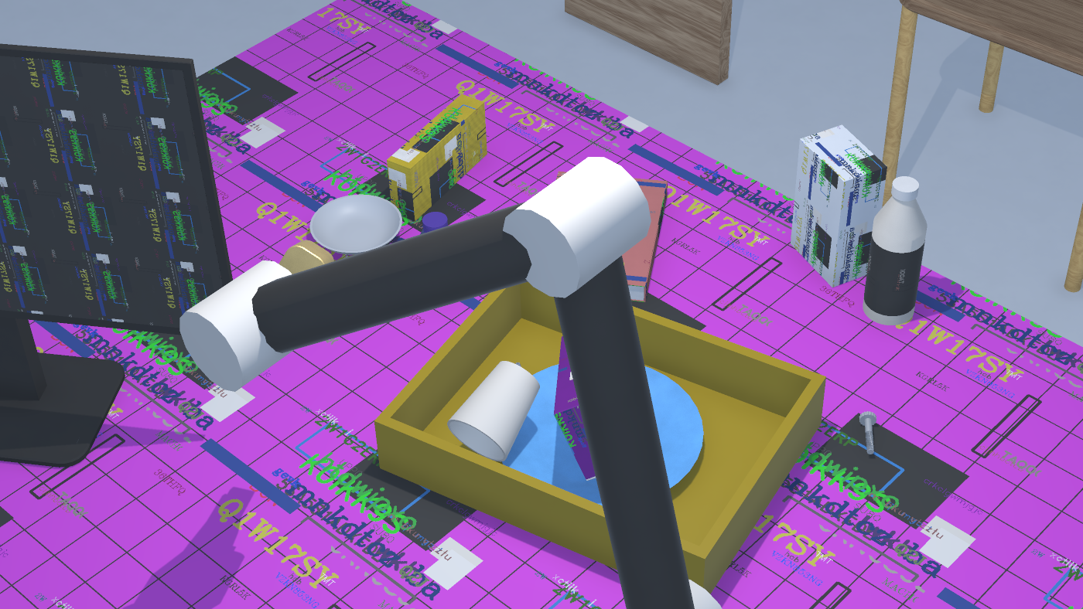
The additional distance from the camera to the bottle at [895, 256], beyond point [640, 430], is 55 centimetres.
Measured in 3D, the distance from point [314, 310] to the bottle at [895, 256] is 83 centimetres.
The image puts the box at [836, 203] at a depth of 215 centimetres.
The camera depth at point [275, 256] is 230 centimetres.
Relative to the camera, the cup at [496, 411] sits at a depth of 196 centimetres.
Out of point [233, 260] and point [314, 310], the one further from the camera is point [233, 260].
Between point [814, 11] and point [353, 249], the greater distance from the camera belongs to point [814, 11].
